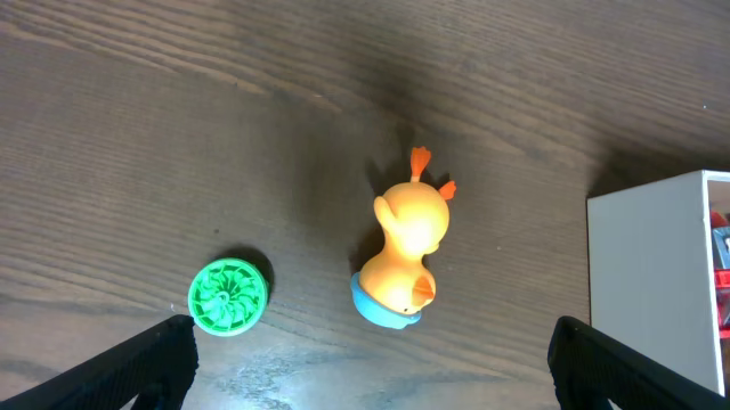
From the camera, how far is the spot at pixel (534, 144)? roughly 0.320 m
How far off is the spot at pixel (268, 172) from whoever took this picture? roughly 0.290 m
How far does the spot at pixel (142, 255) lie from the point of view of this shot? roughly 0.270 m
